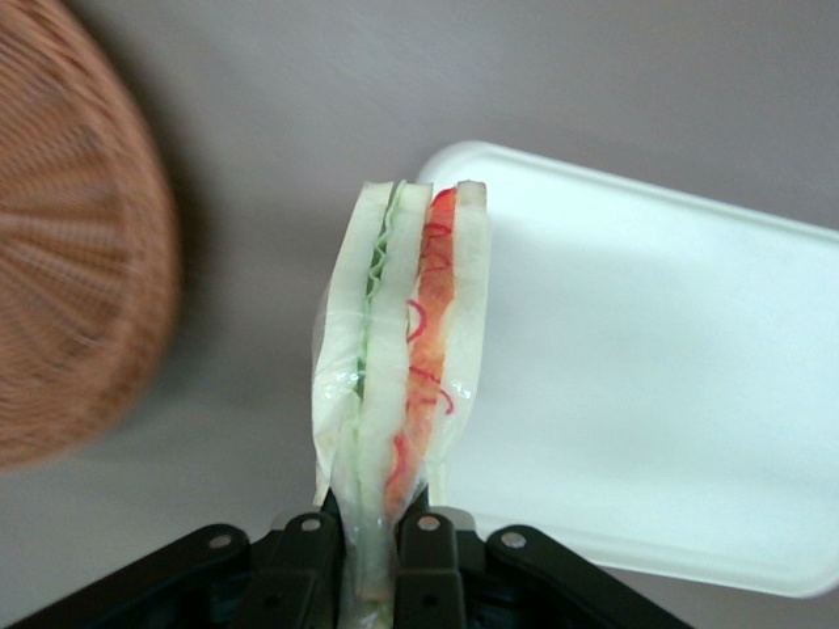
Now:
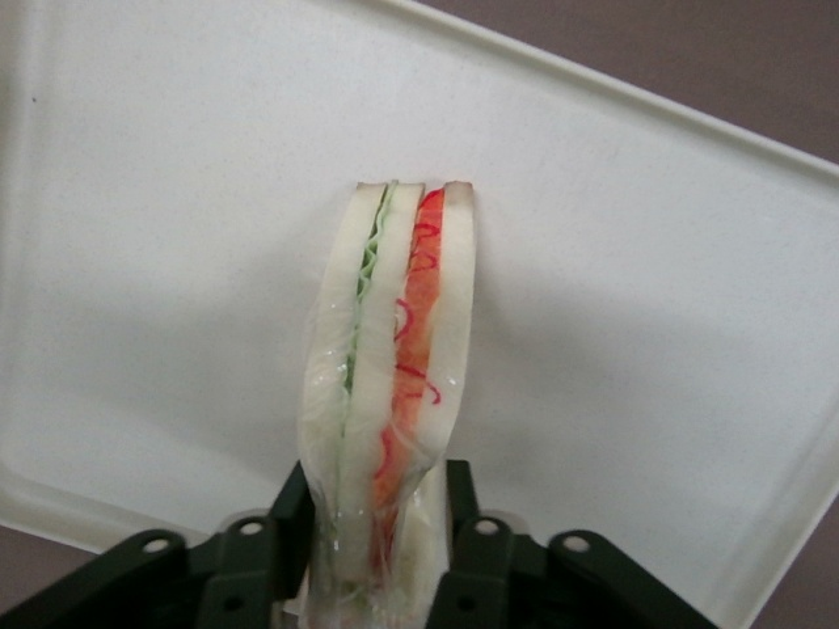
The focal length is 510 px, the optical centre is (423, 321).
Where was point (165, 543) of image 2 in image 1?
on the gripper
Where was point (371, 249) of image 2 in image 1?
moved
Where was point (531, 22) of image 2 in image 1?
[738, 184]
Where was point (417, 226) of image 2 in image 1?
moved
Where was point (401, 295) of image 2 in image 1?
moved
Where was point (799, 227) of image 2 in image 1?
out of view
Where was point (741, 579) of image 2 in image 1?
out of view
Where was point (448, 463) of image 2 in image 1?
on the gripper
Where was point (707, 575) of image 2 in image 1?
out of view
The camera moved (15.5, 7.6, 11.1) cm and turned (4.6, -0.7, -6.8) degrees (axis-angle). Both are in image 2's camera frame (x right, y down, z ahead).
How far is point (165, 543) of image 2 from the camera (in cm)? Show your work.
Match in image 1: it moves with the camera, so can't triangulate
Depth ≈ 10.8 cm
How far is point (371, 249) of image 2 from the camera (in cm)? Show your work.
Match in image 1: it moved, so can't triangulate
Depth ≈ 16.5 cm
